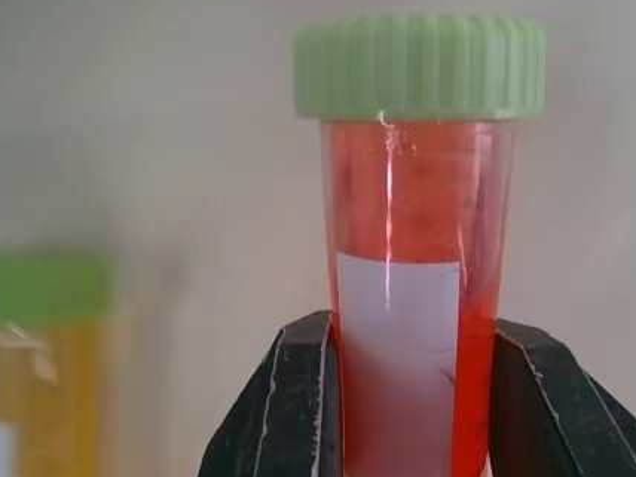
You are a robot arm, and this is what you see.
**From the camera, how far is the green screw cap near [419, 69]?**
approximately 7.0 centimeters

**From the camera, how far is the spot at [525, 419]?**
approximately 7.3 centimeters

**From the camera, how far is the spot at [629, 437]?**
approximately 6.2 centimeters

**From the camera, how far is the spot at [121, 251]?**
approximately 14.0 centimeters

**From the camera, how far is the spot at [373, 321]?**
approximately 7.9 centimeters

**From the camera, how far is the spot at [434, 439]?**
approximately 8.0 centimeters

